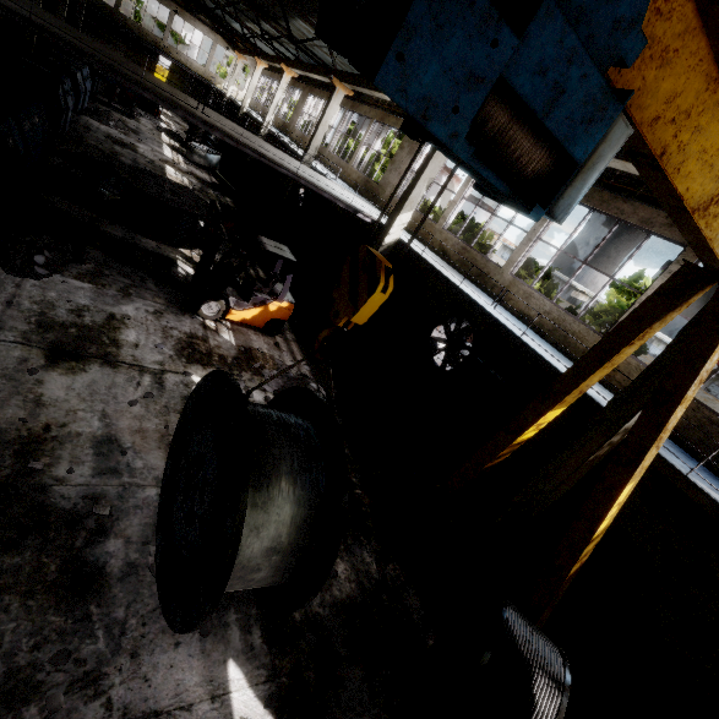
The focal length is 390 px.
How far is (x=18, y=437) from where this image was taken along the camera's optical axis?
211 inches

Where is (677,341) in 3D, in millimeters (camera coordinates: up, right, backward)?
(282, 5016, -6139)

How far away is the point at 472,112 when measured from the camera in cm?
203

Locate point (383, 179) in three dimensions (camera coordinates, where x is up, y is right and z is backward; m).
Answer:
(8.84, 1.21, -19.50)

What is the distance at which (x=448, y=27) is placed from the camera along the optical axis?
1.76 metres

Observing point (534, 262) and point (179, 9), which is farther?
point (179, 9)

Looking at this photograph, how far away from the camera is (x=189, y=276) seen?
12.1 m

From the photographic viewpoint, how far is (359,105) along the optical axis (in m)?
23.3

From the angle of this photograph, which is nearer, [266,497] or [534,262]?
[266,497]

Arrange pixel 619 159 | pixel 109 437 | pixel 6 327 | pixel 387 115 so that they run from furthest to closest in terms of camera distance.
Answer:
1. pixel 387 115
2. pixel 619 159
3. pixel 6 327
4. pixel 109 437

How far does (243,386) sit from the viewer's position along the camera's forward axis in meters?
8.93

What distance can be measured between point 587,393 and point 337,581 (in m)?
5.71

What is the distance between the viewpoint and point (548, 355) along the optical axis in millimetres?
8899

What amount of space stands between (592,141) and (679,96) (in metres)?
1.12

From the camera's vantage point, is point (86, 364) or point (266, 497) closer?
point (266, 497)

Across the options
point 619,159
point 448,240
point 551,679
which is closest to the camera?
point 551,679

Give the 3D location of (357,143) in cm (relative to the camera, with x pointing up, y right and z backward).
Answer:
(3994, -44, -7370)

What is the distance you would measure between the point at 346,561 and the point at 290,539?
3978 millimetres

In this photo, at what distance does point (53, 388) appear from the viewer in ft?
20.6

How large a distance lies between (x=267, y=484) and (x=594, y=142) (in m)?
3.17

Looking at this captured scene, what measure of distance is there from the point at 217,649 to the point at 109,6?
52.4 metres

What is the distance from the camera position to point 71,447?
5640 millimetres

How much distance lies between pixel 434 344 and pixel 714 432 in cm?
840
